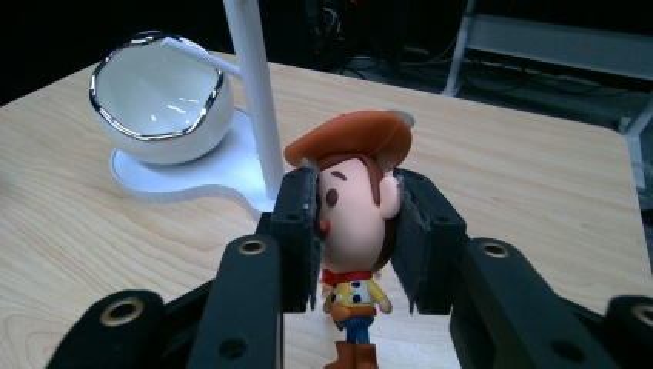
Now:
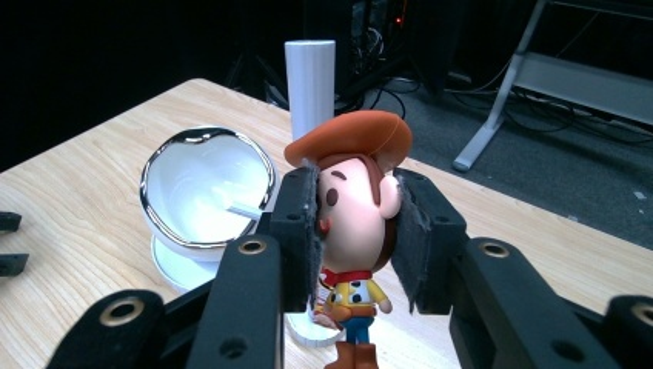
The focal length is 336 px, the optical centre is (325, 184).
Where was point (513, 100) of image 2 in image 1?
[469, 67]
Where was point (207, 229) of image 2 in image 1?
hidden
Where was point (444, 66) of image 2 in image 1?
[399, 36]
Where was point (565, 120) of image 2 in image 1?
[519, 80]
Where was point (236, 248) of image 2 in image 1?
on the gripper
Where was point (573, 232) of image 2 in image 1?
[512, 116]
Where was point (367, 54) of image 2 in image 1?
[325, 34]
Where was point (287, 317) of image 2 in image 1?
[248, 200]
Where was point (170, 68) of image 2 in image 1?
hidden
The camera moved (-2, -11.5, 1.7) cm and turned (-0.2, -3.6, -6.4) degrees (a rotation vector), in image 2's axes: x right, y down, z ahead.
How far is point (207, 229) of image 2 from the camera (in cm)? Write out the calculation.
Match in image 1: hidden, so can't triangulate
Depth by eye ~ 36.8 cm
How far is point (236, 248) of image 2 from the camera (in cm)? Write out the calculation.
Match in image 1: it moves with the camera, so can't triangulate
Depth by eye ~ 7.1 cm
